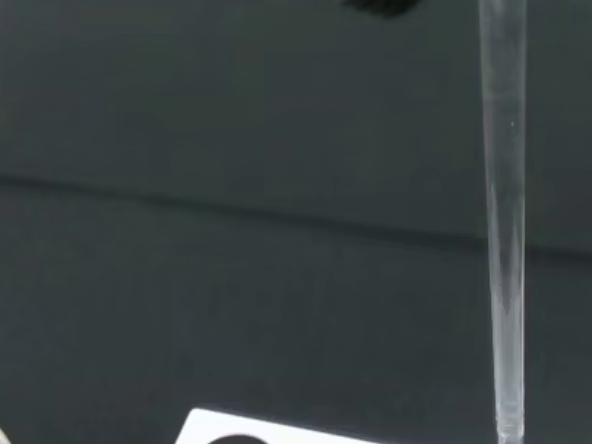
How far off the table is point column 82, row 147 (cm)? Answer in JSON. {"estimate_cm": 0.0}
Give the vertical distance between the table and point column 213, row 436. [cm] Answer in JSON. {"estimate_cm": 8.8}
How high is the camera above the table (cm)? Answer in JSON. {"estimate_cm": 35.5}
